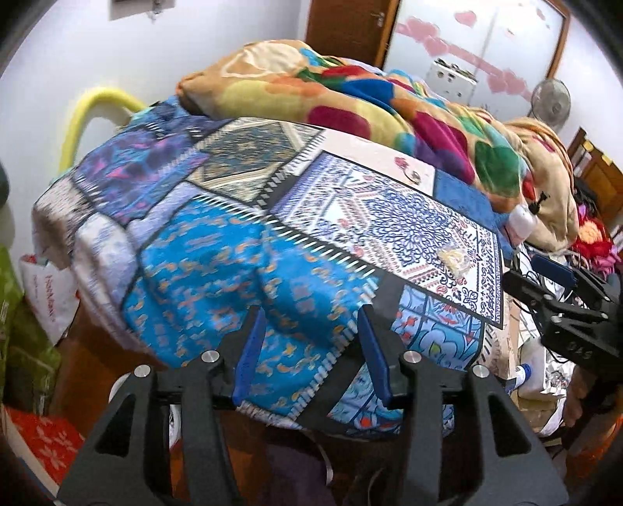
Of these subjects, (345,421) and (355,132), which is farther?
(355,132)

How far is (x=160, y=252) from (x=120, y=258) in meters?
0.059

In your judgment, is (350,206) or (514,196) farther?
(514,196)

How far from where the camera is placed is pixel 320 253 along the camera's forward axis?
0.248 metres

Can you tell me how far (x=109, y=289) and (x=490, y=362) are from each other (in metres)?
0.459

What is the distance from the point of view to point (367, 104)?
439mm

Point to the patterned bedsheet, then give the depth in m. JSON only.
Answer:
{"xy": [203, 249], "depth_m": 0.234}

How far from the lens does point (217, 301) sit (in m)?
0.229

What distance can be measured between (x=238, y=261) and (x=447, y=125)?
514mm

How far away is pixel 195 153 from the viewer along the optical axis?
1.098ft

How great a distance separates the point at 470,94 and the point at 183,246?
6.235 ft

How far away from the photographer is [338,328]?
21.9 centimetres

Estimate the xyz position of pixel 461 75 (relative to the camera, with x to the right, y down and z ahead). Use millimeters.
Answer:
(1044, -1230, 1071)

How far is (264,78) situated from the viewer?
0.460 m

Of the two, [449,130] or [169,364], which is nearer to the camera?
[169,364]

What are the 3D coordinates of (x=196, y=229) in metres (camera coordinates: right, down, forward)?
(-0.131, -0.025, 0.247)

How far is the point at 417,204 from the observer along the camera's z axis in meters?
0.315

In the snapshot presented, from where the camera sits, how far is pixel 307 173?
1.056ft
